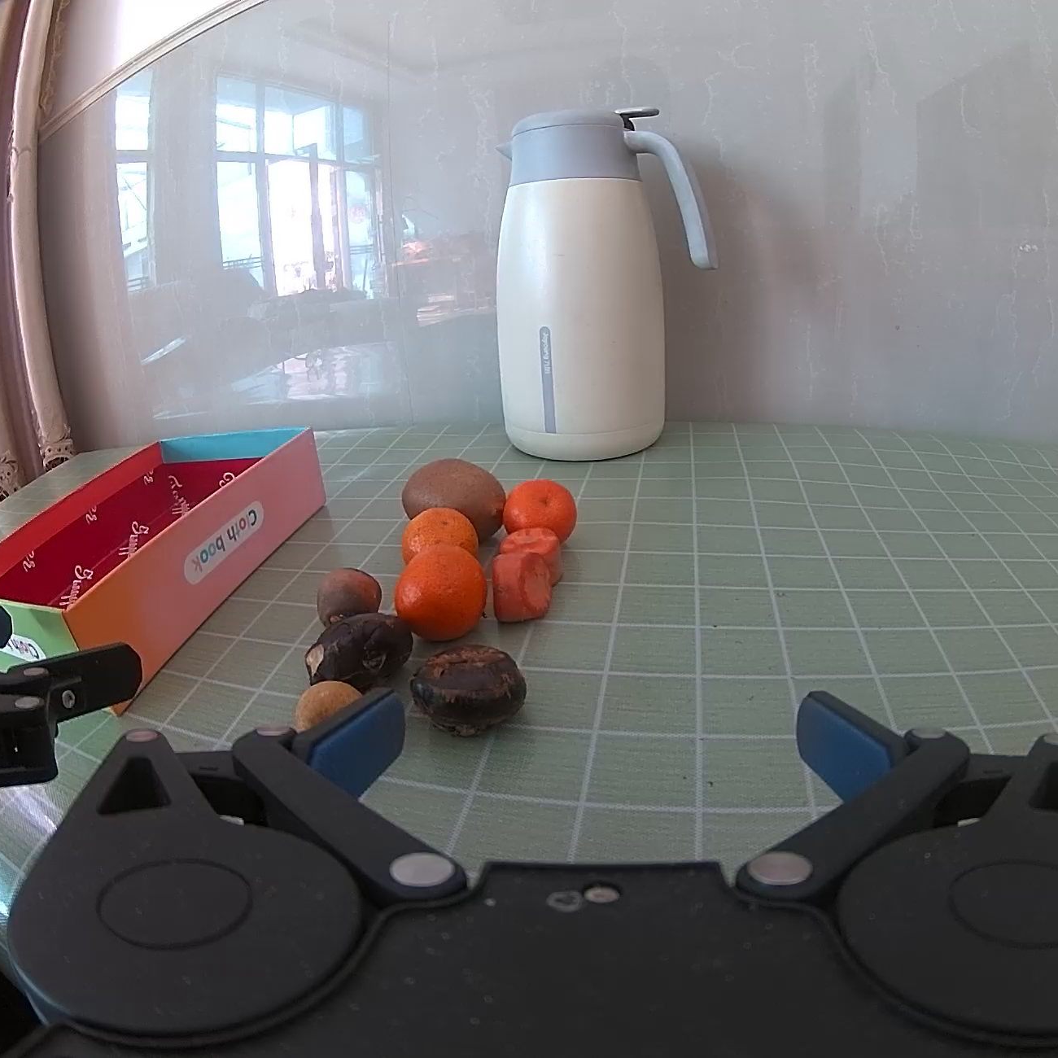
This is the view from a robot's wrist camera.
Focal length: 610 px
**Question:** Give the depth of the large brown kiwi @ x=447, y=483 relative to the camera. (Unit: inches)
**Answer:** 12.4 in from the camera.

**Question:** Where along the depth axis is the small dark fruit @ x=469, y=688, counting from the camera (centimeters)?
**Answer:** Maybe 19.3 cm.

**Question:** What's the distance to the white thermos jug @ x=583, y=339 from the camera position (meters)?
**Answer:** Close to 0.401 m.

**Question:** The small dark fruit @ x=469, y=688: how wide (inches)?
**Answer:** About 1.4 in across.

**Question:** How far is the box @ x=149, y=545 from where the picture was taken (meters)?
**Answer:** Looks like 0.225 m.

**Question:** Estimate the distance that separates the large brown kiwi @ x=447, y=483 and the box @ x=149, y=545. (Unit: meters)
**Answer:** About 0.161 m.

